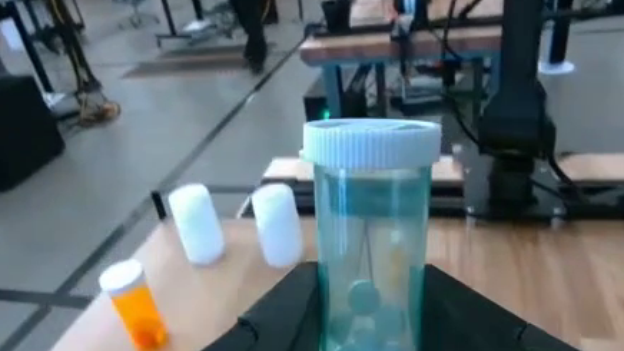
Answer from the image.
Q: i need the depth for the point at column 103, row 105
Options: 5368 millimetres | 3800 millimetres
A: 3800 millimetres
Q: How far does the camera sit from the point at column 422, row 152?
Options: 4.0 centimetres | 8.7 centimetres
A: 8.7 centimetres
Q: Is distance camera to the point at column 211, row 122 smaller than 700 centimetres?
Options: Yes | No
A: Yes
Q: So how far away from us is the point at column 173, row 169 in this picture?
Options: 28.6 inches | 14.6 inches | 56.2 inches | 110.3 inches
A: 110.3 inches
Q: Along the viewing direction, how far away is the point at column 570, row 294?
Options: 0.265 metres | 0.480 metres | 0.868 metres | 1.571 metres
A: 0.480 metres
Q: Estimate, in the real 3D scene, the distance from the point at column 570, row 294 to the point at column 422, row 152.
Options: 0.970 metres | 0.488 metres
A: 0.488 metres
